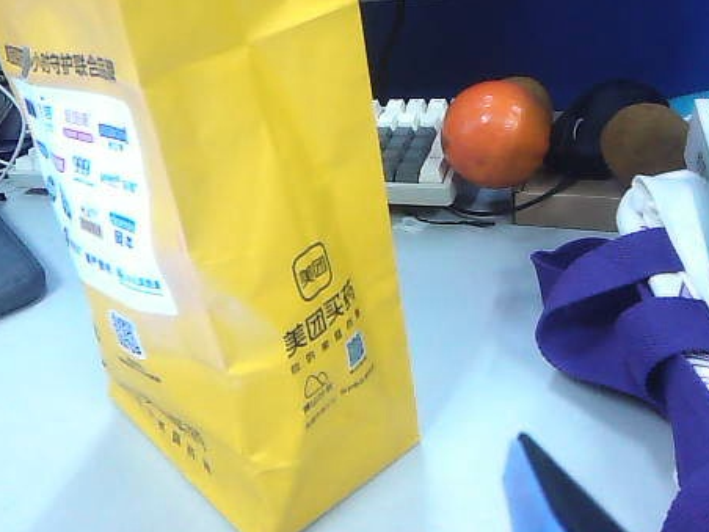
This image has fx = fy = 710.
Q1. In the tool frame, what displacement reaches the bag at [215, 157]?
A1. 0.9 in left, then 1.6 in down, then 5.7 in forward

